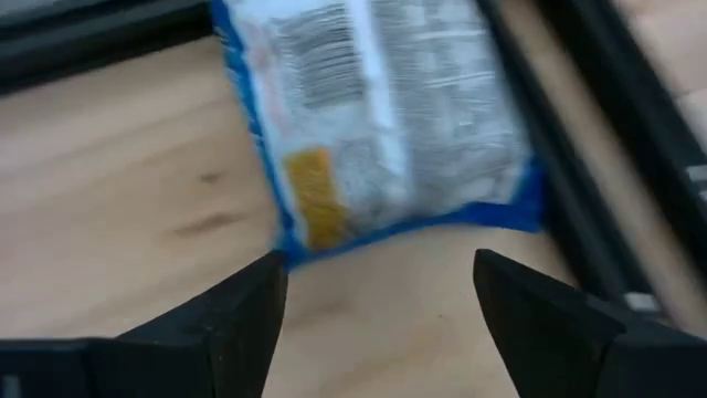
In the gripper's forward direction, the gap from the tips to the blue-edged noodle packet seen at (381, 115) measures 3.4 cm.
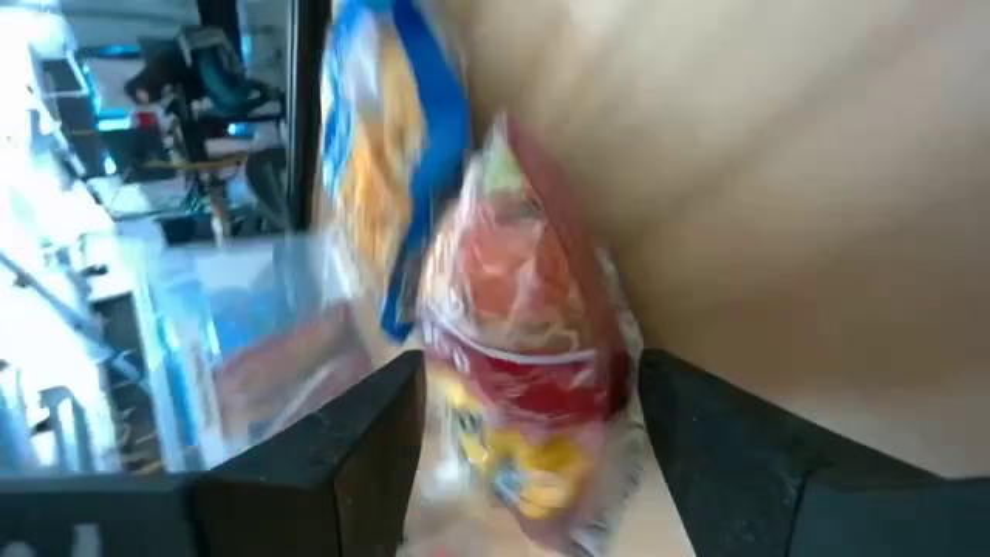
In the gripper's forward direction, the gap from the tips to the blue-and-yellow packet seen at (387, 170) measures 9.0 cm.
